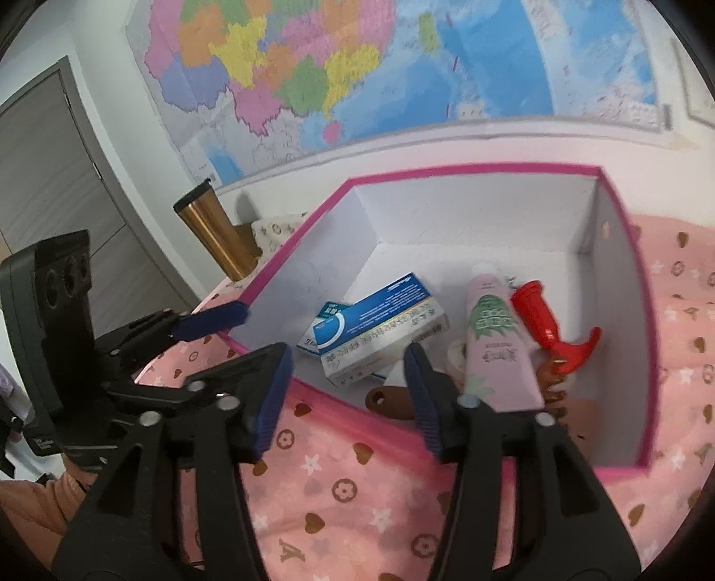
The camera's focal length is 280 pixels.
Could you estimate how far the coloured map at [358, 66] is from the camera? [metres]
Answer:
0.243
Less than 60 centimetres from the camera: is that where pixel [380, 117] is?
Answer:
Yep.
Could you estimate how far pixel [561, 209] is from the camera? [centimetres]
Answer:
20.4
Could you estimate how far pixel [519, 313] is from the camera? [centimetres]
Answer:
19.4
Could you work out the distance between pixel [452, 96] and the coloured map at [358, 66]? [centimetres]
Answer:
11.2
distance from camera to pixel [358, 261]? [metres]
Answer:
0.356
